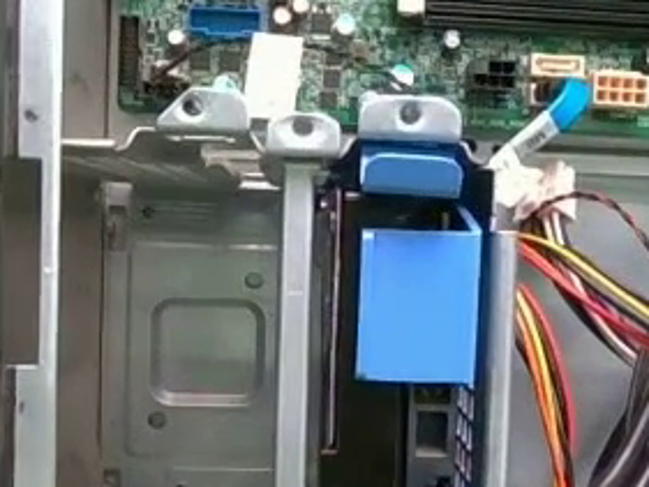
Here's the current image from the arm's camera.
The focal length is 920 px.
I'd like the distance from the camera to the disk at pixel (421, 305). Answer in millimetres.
158 millimetres
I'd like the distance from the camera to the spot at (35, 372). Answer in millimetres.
147 millimetres
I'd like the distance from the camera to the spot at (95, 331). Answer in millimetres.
301 millimetres
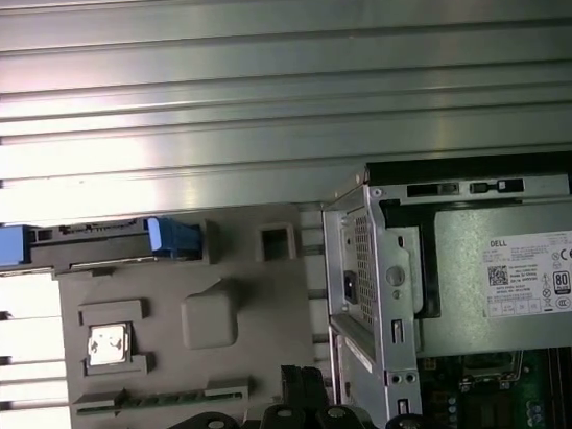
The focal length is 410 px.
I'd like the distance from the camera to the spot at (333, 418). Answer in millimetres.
107 millimetres
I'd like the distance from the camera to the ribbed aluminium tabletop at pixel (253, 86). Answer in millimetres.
385 millimetres
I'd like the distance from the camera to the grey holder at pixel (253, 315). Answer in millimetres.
362 millimetres
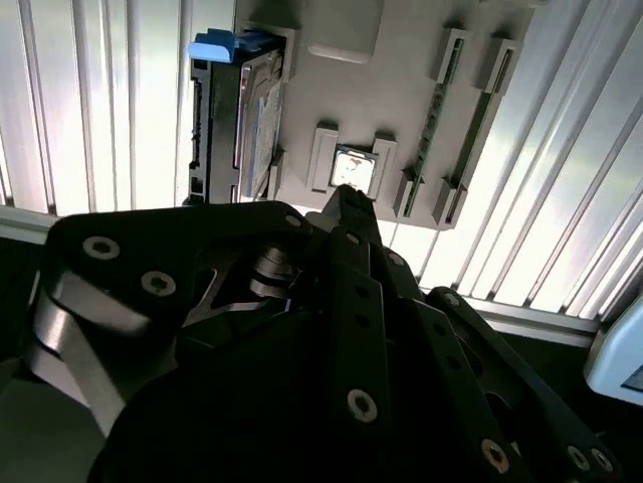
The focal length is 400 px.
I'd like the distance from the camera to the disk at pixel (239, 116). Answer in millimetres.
175 millimetres
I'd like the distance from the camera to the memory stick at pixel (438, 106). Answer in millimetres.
294 millimetres
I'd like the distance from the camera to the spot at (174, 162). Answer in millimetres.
351 millimetres
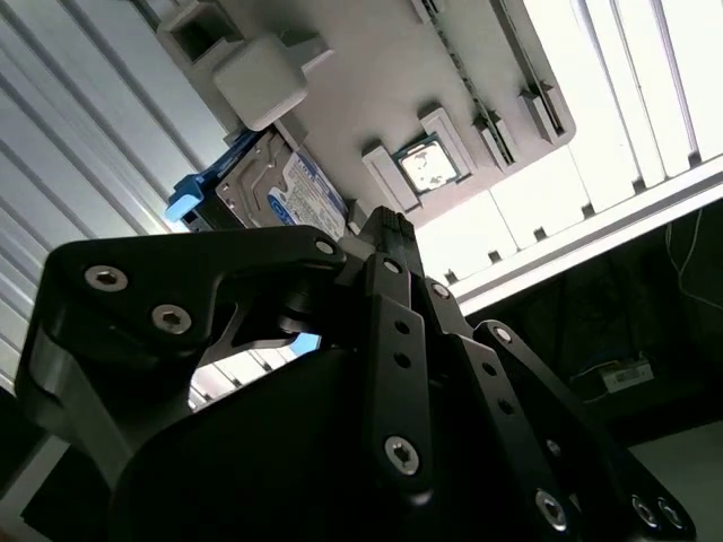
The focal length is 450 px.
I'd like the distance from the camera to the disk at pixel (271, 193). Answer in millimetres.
230 millimetres
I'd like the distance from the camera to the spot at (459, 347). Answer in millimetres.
100 millimetres
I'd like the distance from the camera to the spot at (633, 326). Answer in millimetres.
1389 millimetres
